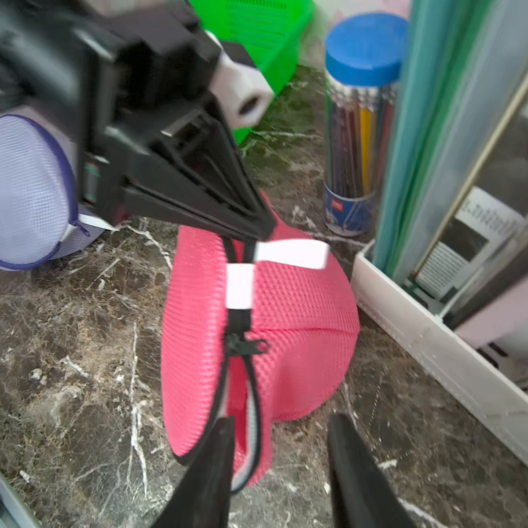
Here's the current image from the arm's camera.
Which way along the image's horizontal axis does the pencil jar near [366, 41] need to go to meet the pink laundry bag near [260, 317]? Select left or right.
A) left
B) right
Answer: A)
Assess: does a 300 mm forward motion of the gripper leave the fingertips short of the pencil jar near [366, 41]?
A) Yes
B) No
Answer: B)
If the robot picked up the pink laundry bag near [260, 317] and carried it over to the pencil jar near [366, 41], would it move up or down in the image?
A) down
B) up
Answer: B)
